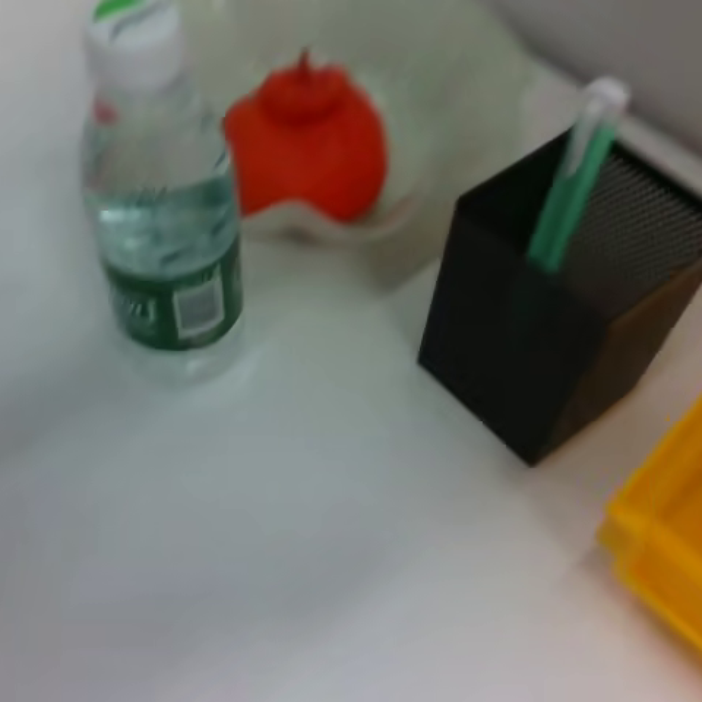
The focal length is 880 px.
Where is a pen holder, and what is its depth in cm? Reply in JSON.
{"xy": [536, 350], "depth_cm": 33.2}
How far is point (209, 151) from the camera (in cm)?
31.6
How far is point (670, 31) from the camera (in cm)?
46.4
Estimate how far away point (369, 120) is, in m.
0.431
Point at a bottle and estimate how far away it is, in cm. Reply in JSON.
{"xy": [158, 182], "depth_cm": 31.3}
